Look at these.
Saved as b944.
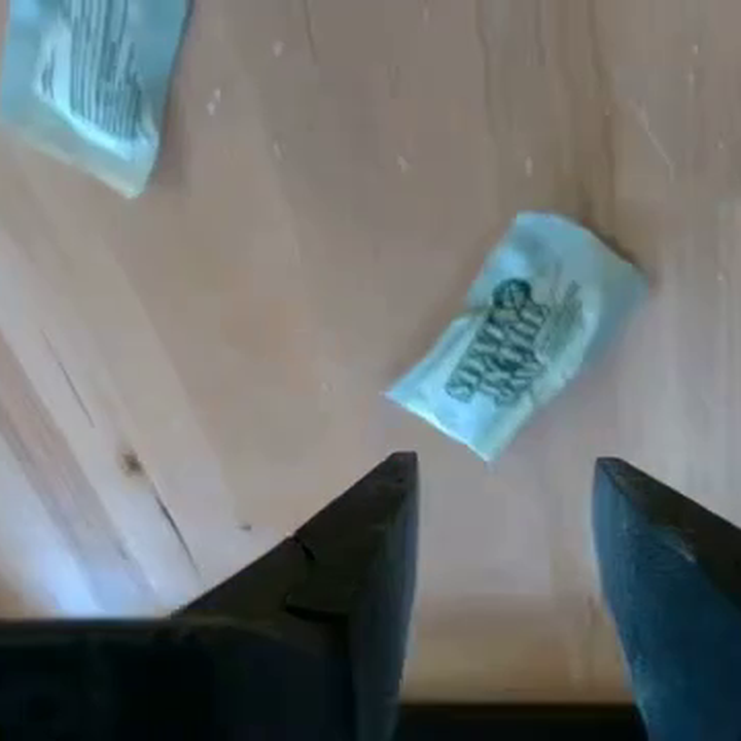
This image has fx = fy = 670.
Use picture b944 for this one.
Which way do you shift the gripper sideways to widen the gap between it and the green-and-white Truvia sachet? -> Right
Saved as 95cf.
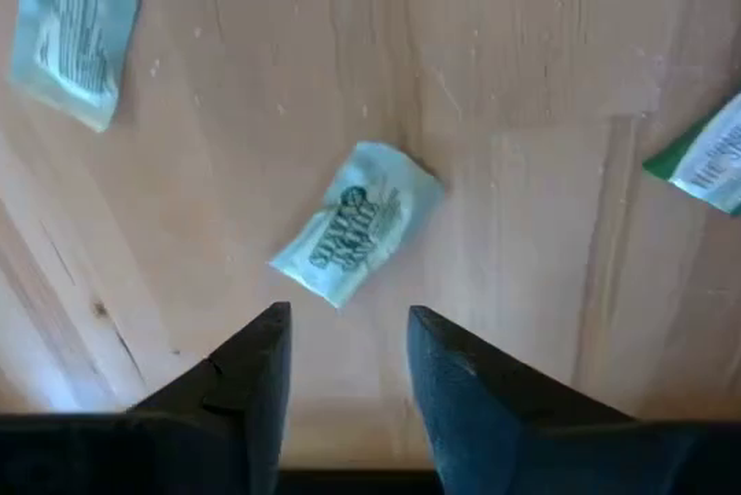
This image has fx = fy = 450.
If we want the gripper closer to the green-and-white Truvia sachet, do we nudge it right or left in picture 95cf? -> Left
